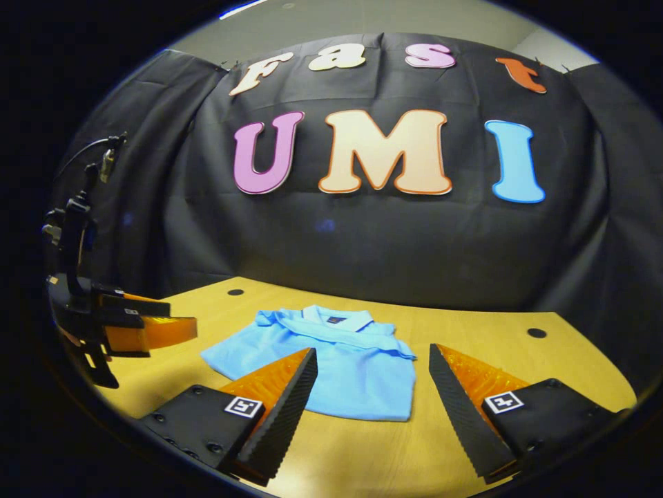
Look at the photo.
**Estimate the real-world distance between the surface at column 377, row 88 and the surface at column 328, row 313. Tell me briefly.**
The distance is about 76.9cm.

**distance camera the surface at column 389, row 119
Tell me briefly.**
The depth is 52.0cm.

**depth of the surface at column 559, row 298
Tell me briefly.**
38.4cm or so.

